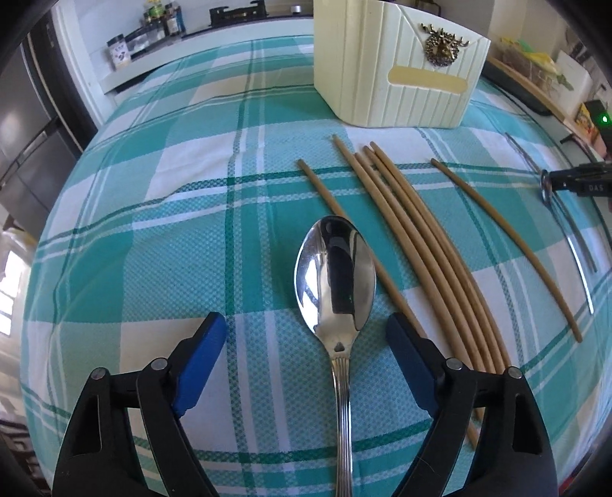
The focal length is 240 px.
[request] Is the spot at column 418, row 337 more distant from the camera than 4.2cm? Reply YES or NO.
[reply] YES.
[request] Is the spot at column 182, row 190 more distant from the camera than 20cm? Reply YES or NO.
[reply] NO.
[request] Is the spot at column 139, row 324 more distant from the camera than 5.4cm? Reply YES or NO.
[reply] YES.
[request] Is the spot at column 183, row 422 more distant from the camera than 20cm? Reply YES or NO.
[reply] NO.
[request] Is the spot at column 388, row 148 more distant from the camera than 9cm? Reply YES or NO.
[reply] YES.
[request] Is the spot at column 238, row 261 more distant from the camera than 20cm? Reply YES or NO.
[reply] NO.
